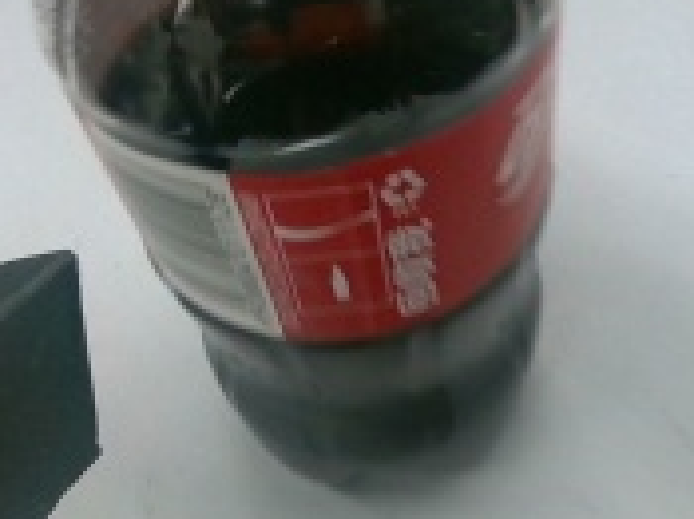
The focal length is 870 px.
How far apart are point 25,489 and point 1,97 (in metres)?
0.21

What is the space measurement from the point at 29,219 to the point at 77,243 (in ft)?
0.06

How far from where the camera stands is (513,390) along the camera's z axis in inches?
6.98

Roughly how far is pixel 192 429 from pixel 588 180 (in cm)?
11.2

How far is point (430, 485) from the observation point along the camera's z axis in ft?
0.56

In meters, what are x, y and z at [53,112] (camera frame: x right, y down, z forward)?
(-0.084, -0.043, 0.255)

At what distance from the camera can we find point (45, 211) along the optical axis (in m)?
0.23

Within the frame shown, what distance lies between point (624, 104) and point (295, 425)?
0.449ft

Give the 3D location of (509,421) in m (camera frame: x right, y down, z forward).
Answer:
(0.034, 0.033, 0.177)

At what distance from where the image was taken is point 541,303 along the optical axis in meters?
0.19

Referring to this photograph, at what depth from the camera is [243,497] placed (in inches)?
6.94

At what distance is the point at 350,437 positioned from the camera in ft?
0.48

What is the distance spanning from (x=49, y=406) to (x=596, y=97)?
0.19 m

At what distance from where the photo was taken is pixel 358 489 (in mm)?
173

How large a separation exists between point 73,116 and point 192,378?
99 mm

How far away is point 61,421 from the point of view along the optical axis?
0.08m

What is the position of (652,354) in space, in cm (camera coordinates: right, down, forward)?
(6.6, 2.1, 18.1)

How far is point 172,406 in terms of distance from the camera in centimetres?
19.1
